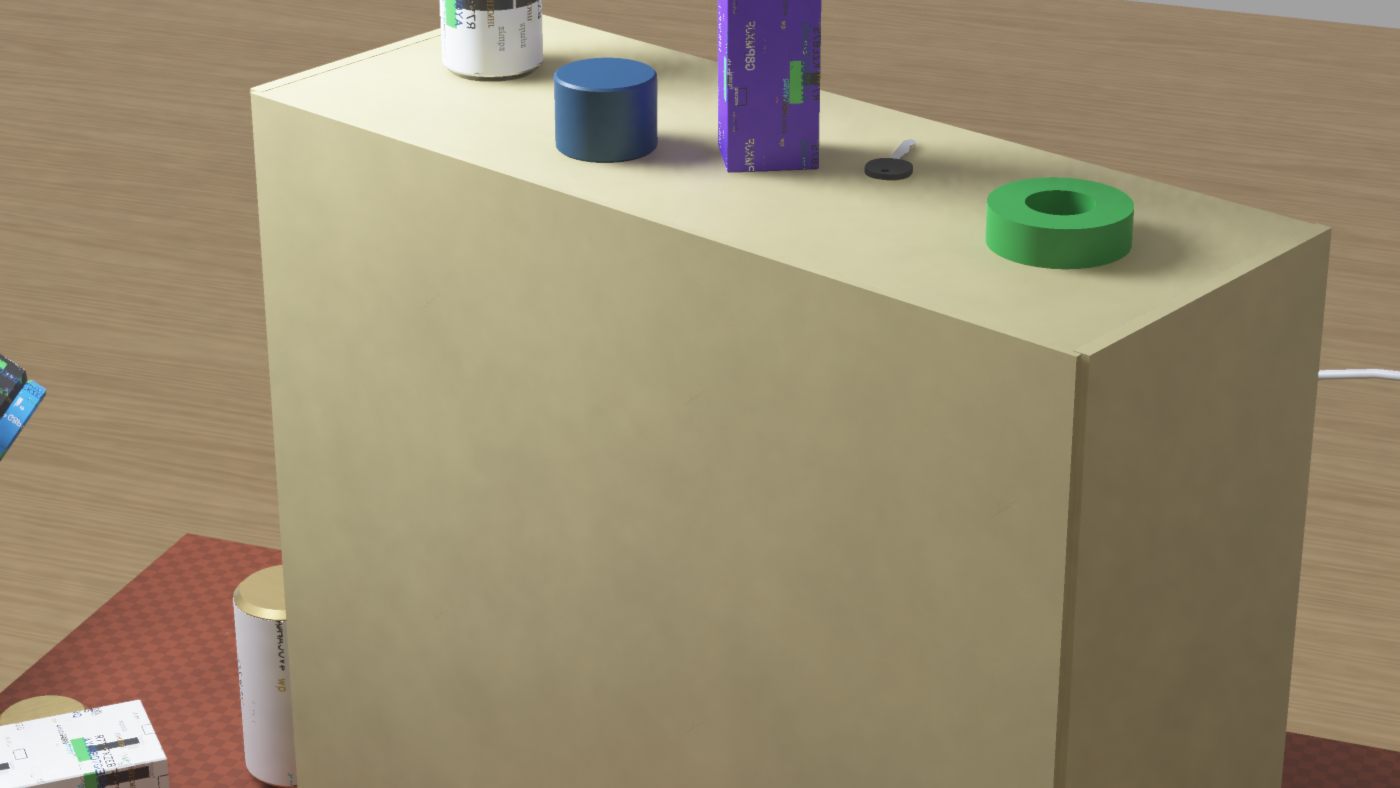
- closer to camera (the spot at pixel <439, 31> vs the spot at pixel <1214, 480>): The spot at pixel <1214, 480>
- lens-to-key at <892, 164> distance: 1.44 m
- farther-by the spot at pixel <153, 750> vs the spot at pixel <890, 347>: 0.24 m
